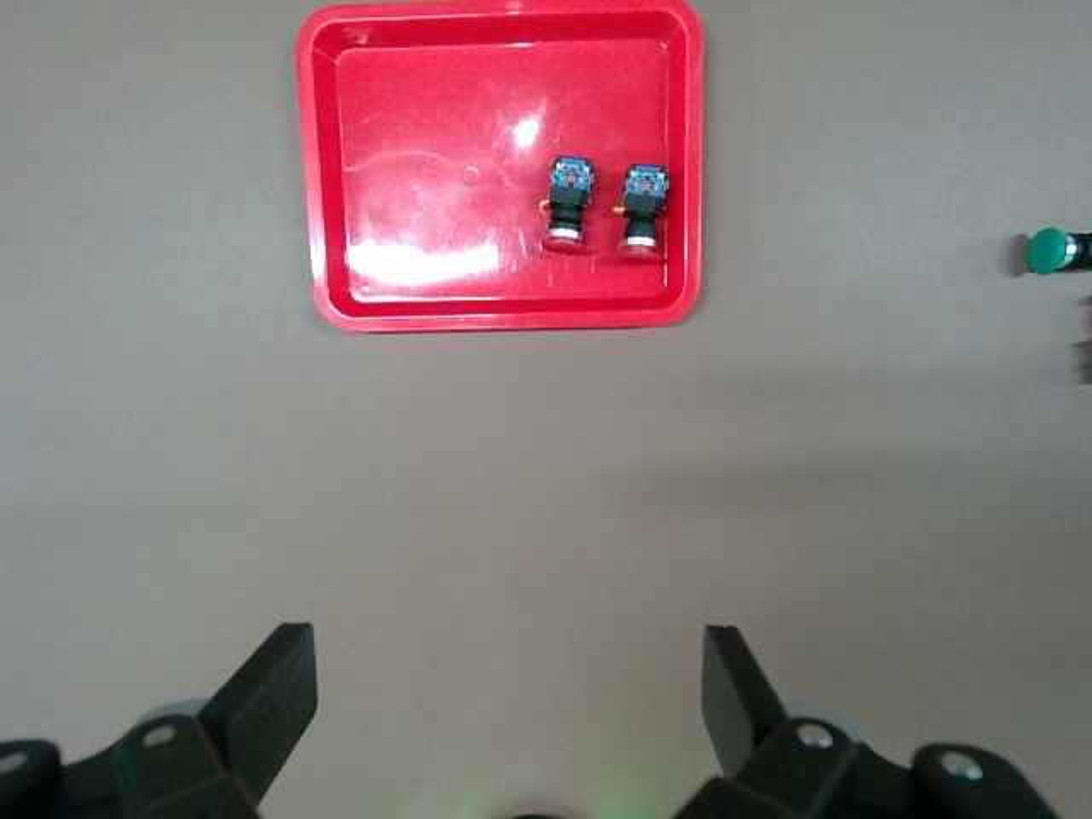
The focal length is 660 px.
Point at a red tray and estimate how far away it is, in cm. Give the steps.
Location: (429, 173)
Edge pixels: (304, 166), (702, 166)
Size in the image = 702 - 304 = 398 px
True size ≈ 33.6 cm
Distance from the camera = focal length · true size / size in the image = 660 · 33.6 / 398 = 55.7 cm
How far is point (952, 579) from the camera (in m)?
0.632
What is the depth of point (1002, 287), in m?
0.585
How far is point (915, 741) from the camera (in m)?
0.662
